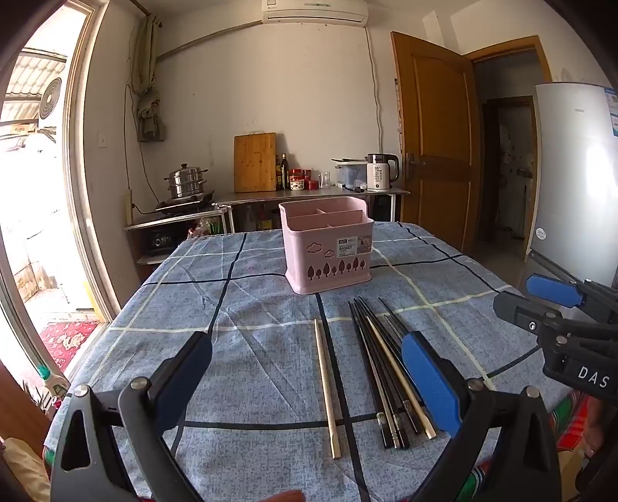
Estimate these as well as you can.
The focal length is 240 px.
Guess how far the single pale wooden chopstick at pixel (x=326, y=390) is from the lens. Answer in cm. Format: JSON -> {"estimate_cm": 21.8}
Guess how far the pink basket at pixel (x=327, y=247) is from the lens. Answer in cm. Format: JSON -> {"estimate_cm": 38.0}
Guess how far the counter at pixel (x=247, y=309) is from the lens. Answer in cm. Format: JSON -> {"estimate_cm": 35.1}
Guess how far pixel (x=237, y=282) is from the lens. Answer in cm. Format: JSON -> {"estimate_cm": 44.0}
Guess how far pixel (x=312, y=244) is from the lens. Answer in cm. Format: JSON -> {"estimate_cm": 36.9}
